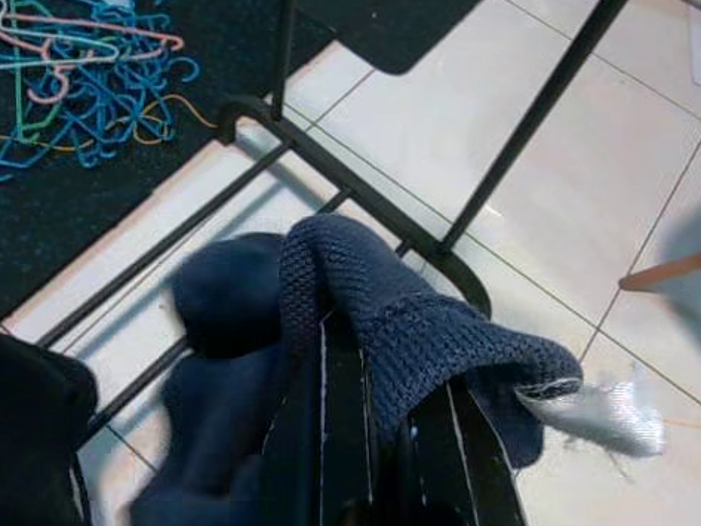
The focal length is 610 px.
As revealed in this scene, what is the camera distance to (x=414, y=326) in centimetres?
8.2

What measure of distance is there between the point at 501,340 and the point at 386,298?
0.02 metres

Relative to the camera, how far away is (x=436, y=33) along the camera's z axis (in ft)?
3.74

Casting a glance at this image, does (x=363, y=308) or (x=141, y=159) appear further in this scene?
(x=141, y=159)

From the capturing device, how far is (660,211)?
1063mm

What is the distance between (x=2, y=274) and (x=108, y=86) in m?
0.33

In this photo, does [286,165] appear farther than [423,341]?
Yes

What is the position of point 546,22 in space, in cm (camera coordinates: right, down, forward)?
(39.9, -48.9, 120.9)

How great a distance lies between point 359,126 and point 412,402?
965 millimetres

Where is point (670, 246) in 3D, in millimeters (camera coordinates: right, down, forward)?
(546, -29, 1034)

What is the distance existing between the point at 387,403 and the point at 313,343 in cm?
1.7

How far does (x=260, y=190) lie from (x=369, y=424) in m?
0.85

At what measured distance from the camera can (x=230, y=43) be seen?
3.320ft

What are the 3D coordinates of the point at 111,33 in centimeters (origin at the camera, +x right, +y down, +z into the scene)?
(-38.7, -37.4, 94.8)

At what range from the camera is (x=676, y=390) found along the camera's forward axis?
92.0cm

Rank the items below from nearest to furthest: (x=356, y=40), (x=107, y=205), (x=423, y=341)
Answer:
(x=423, y=341) → (x=107, y=205) → (x=356, y=40)

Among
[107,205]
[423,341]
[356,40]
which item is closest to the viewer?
[423,341]

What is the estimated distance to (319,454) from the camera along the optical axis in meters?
0.07

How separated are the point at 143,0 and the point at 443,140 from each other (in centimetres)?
57.3

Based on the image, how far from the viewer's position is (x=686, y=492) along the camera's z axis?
85.3cm

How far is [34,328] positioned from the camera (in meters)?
0.76

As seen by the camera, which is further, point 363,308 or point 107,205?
point 107,205

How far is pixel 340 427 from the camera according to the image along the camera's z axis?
0.07m
